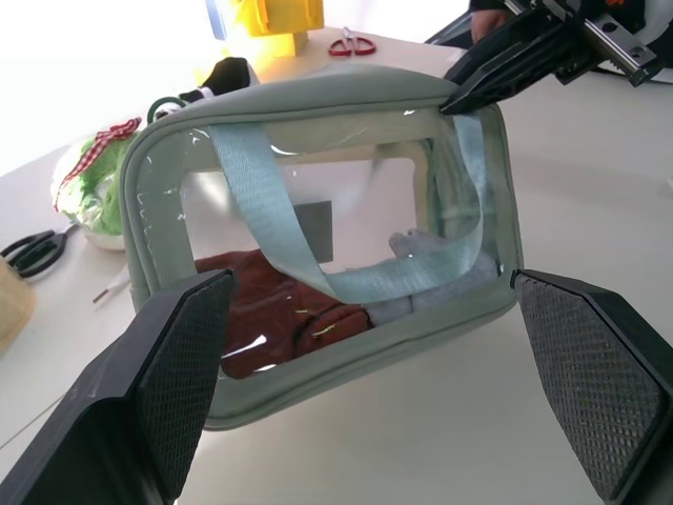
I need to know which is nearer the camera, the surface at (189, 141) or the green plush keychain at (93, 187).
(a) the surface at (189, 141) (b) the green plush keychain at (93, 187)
a
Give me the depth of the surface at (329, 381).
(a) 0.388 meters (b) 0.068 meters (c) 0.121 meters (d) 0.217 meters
d
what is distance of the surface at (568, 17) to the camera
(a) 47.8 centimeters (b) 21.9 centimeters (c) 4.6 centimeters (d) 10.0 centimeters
b
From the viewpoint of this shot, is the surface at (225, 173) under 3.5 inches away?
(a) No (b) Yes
a
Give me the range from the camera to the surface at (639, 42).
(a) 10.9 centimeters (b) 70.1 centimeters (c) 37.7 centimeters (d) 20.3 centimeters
d
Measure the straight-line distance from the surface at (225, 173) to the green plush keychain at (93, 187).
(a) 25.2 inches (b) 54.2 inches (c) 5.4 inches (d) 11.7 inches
d
